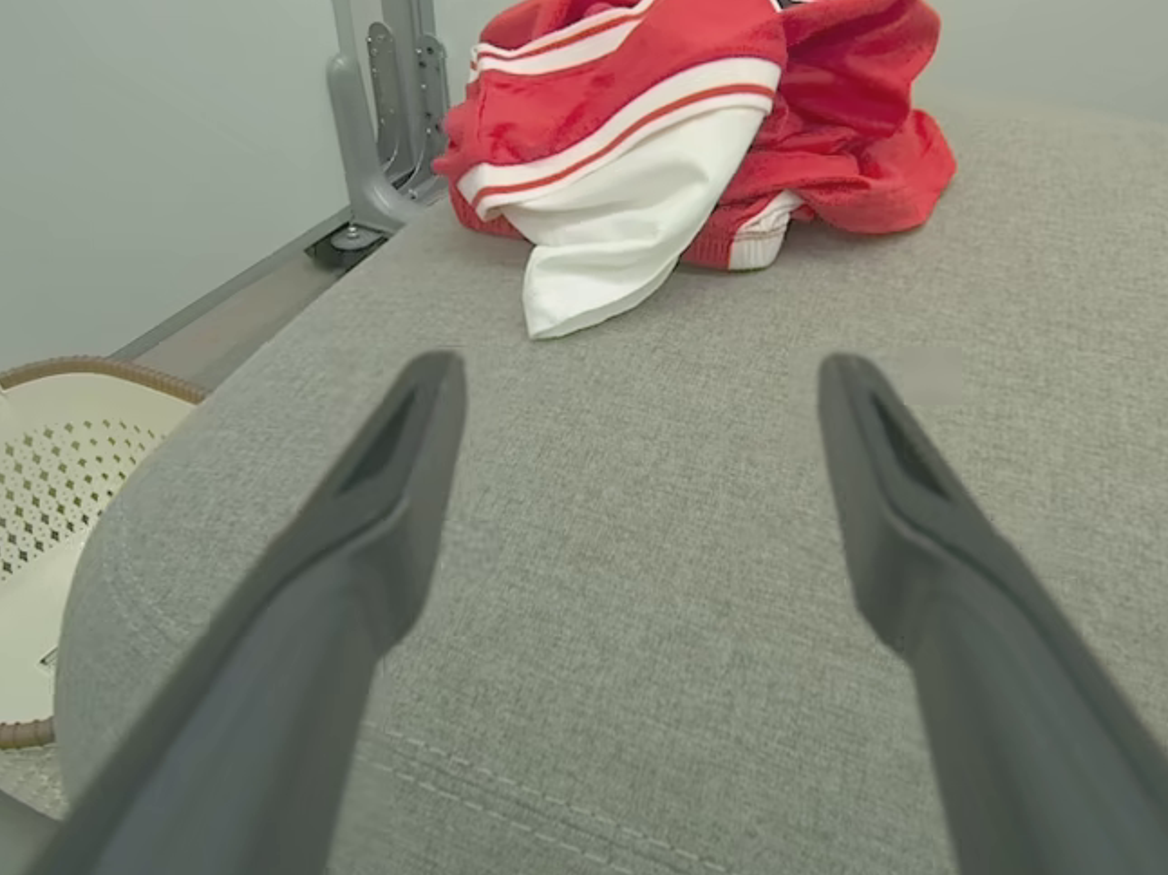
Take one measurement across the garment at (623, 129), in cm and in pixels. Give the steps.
Real size ~ 19.3 cm
Edges: (452, 182), (937, 33)
Apparent size = sqrt((937 - 452)**2 + (182 - 33)**2) = 507 px
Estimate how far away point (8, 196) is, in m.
0.60
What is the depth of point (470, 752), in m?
0.20
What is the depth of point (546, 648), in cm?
21.3
